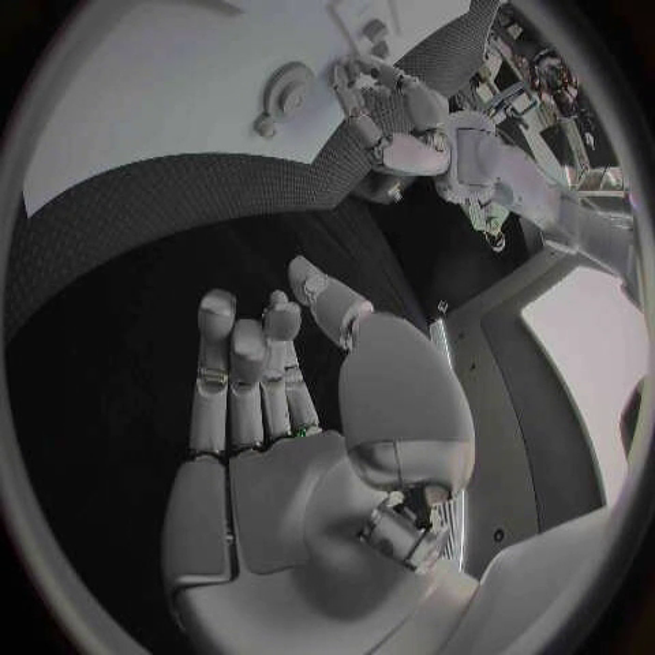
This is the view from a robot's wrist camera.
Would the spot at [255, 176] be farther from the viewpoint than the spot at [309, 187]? Nope
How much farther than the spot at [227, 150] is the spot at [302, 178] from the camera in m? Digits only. 0.176
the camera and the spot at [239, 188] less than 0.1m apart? Nope
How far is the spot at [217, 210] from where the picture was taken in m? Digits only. 0.221
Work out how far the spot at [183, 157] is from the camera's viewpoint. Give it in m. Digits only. 0.116
